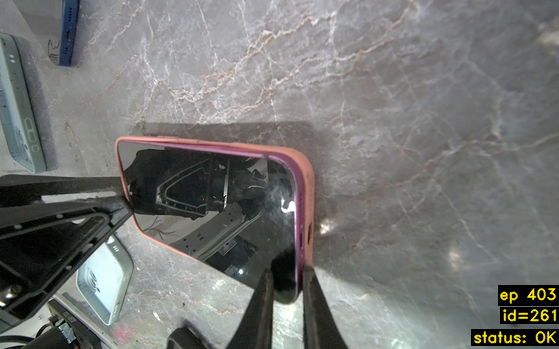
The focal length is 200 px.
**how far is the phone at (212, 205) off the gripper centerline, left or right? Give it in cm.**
4.0 to the left

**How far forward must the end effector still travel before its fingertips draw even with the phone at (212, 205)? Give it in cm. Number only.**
2.7

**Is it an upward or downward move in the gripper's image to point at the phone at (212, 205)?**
up

